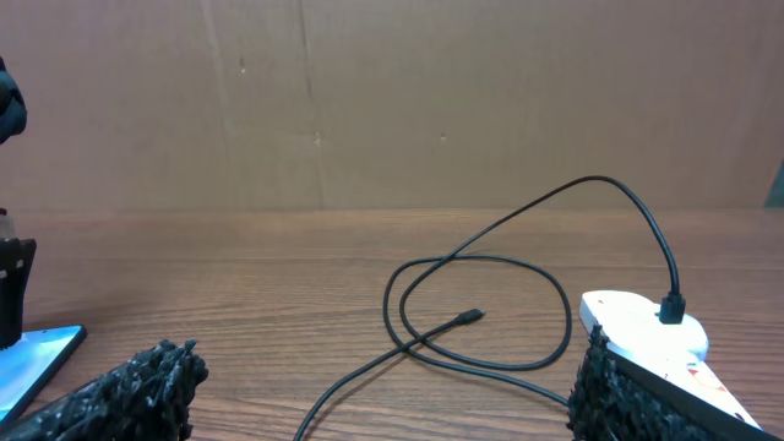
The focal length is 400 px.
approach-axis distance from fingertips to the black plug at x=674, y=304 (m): 0.159
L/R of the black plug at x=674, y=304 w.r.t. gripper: right
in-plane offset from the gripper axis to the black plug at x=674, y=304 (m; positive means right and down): (0.202, 0.100)
